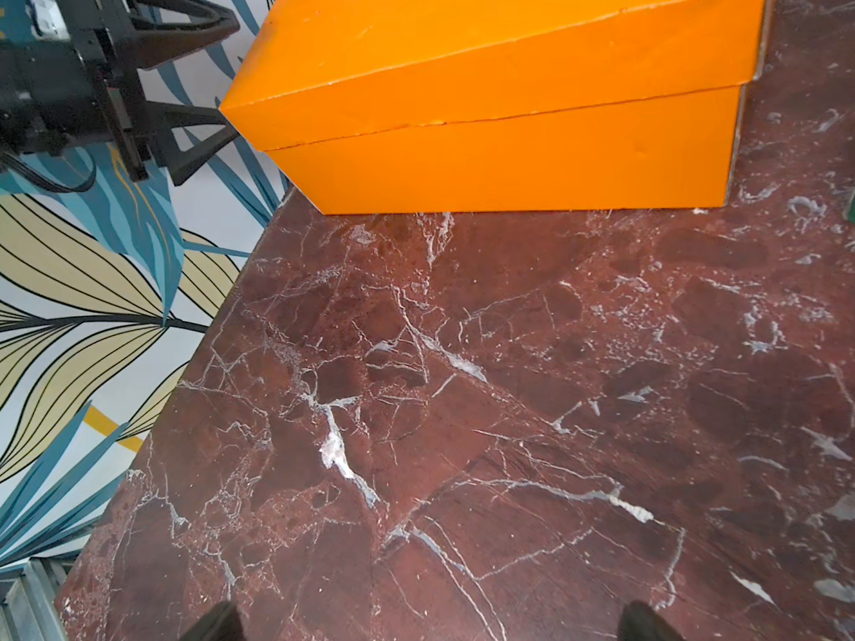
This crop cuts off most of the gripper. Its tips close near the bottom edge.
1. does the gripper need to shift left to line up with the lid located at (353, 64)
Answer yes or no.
Yes
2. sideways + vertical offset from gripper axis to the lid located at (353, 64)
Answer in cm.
It's 4.7 centimetres left and 12.8 centimetres up in the gripper's frame.
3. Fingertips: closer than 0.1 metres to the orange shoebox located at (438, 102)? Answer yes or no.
No
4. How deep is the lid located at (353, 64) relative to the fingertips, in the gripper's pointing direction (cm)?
Estimated 24.9 centimetres.
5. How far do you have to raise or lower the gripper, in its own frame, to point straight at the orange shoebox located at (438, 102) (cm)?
Go 10.8 centimetres up.
